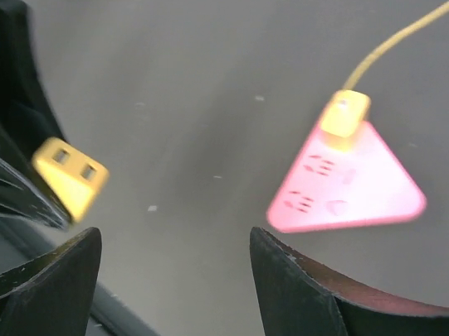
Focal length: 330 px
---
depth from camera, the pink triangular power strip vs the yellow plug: farther
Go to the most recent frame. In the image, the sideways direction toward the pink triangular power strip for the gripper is right.
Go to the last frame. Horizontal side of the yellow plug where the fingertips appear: right
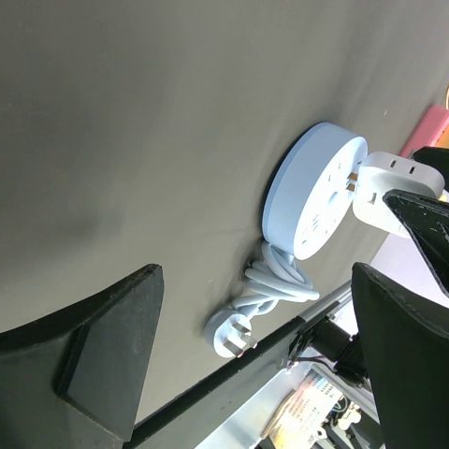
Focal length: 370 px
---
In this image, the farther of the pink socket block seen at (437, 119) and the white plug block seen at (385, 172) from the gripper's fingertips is the pink socket block.
